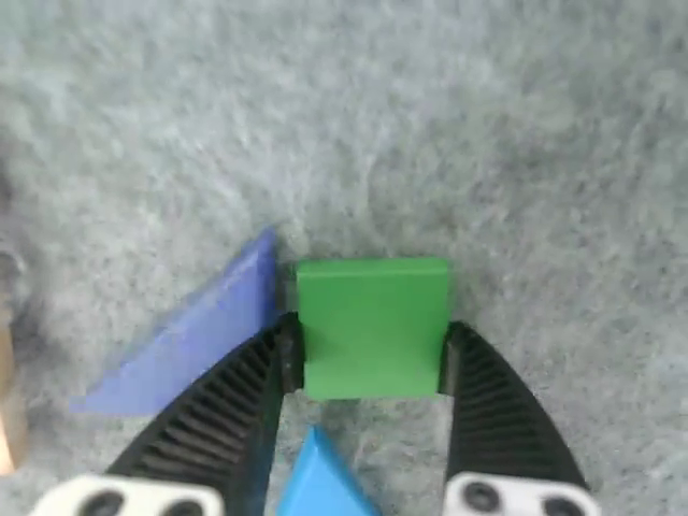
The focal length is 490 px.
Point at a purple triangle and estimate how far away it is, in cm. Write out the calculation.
Location: (188, 338)
Edge pixels: (113, 413), (276, 269)
Apparent span = √((276 - 113)² + (413 - 269)²) = 217 px
Physical span ≈ 5.6 cm
Distance from the camera = focal length × physical span / apparent span = 490 × 5.6 / 217 = 12.6 cm
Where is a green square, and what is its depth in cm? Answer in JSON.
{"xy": [372, 323], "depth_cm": 11.2}
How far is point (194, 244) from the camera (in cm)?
11.6
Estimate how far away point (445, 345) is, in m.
0.111
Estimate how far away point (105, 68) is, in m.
0.102
